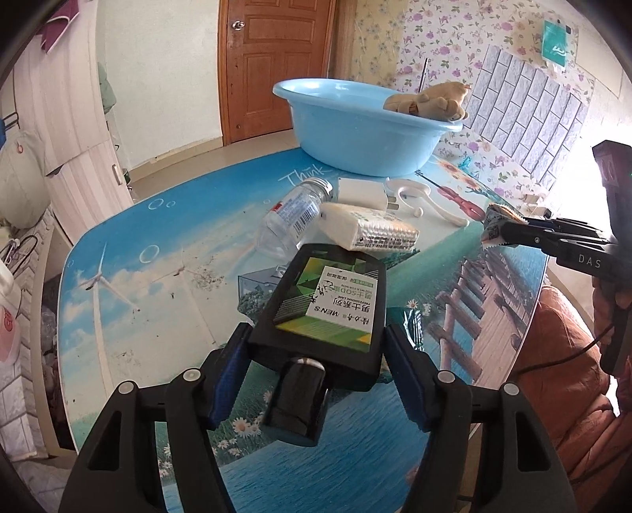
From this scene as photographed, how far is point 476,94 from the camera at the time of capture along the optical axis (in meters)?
0.877

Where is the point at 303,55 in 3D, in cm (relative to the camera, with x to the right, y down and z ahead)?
(-9.6, -151.0, 127.1)

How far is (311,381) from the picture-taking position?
88mm

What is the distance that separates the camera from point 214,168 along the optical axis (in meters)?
1.260

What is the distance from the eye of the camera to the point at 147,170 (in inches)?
46.78

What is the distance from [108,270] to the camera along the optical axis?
0.160 meters

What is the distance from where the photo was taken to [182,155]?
129.7cm

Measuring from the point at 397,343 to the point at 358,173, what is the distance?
0.739ft

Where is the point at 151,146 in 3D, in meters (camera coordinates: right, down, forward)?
(-1.028, -0.733, 1.111)

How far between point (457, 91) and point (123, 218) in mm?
389

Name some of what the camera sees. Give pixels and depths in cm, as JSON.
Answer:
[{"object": "black bottle", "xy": [324, 308], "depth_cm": 11.2}]

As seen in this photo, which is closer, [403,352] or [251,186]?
[403,352]

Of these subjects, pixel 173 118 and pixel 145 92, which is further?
pixel 173 118

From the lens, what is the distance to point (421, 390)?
0.223 feet

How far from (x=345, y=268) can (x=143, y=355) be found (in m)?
0.142

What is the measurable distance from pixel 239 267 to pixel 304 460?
136 mm

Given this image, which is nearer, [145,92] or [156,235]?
[156,235]

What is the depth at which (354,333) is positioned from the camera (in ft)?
0.338
